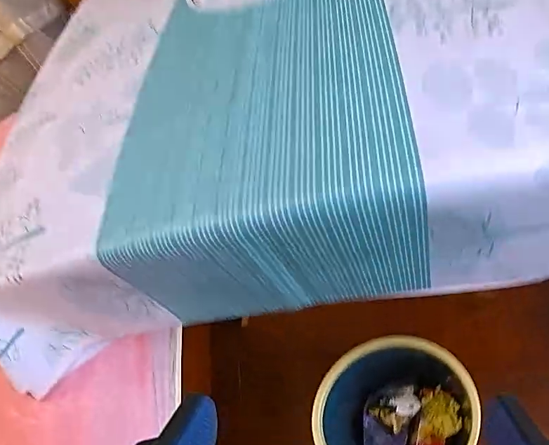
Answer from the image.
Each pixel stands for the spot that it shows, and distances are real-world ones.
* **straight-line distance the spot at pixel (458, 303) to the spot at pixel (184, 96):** 68.7 cm
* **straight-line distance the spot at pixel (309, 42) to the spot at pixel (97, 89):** 23.2 cm
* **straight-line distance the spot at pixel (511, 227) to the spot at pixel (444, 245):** 4.7 cm
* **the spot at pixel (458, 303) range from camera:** 79.4 cm
